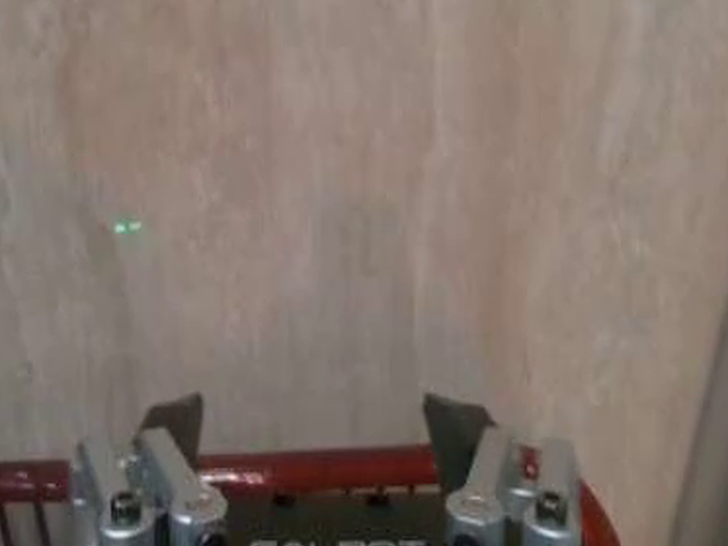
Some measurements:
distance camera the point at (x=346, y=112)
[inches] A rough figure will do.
11 in.
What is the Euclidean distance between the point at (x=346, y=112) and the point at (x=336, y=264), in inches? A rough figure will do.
It's about 2 in.
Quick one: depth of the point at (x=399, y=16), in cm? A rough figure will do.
I'd say 28 cm.
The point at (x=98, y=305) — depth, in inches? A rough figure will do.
Estimated at 12 in.
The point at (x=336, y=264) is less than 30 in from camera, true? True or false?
True
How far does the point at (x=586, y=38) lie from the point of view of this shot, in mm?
The depth is 295 mm.
